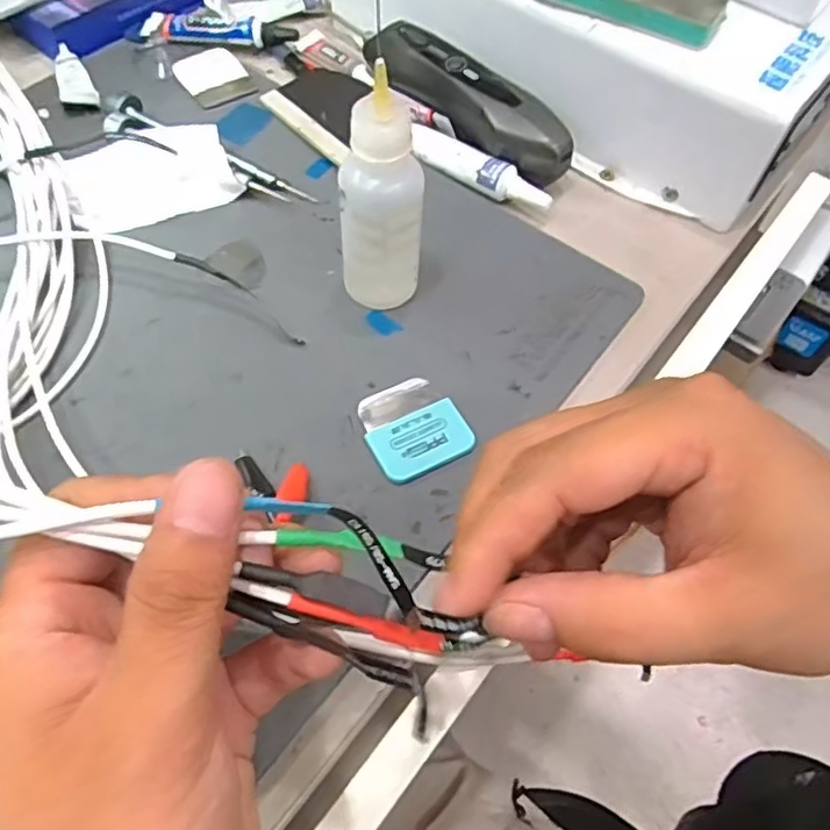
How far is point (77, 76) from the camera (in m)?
0.380
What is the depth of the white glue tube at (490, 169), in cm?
35.5
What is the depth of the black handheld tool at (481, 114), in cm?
36.8
